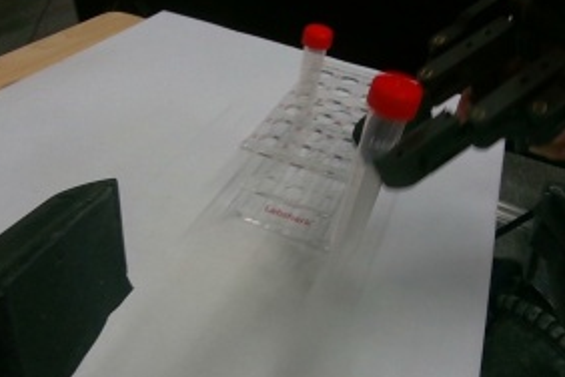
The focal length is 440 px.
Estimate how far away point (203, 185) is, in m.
0.373
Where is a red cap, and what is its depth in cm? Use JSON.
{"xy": [395, 95], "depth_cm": 17.5}
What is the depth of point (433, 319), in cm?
29.4
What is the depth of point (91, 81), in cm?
48.2
